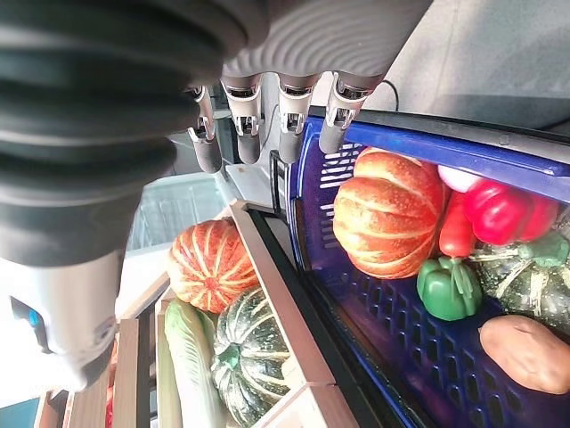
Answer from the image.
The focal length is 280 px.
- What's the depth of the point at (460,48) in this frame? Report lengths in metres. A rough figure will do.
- 0.51 metres
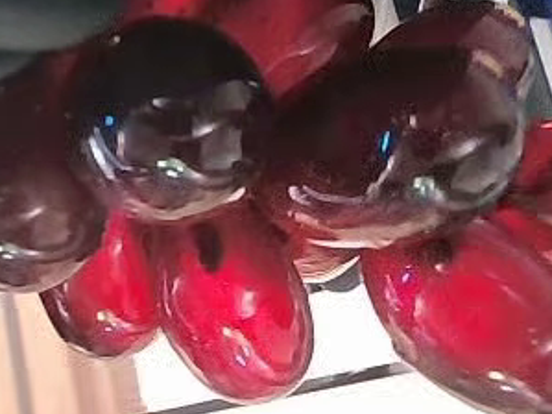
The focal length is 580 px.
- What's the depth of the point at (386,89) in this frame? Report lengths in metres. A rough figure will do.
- 0.07 metres
